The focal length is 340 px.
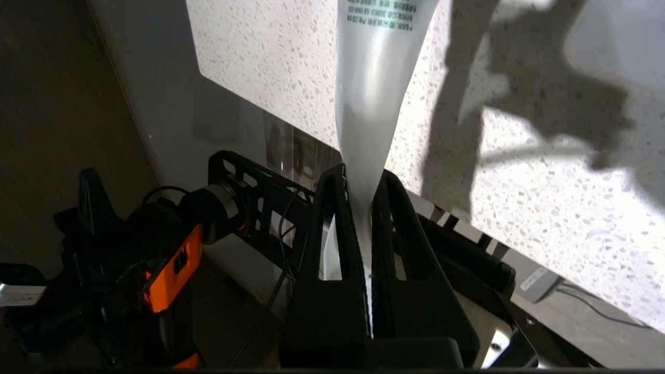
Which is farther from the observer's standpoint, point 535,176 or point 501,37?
point 535,176

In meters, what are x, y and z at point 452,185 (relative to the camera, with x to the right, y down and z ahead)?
(0.091, -0.002, 0.254)

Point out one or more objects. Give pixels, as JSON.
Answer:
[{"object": "long white packet", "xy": [371, 94]}]

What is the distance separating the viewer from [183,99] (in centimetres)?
112.7

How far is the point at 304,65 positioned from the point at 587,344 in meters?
1.494

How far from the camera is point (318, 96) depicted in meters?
0.289

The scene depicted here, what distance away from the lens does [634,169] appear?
176 millimetres

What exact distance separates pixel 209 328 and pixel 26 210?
85.7cm

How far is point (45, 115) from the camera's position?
1.093m

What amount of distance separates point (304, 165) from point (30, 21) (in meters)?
0.901

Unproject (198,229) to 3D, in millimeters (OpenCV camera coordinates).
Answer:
(-193, 60, 483)

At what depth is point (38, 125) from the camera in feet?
3.584

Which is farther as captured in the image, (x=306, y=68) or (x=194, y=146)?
(x=194, y=146)

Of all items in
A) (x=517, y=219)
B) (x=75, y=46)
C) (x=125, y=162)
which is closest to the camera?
(x=517, y=219)

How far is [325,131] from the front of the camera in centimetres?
30.7

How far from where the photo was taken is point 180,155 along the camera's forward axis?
133.6cm

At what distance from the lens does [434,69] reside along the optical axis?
0.705 feet

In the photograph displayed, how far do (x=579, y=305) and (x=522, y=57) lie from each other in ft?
4.289
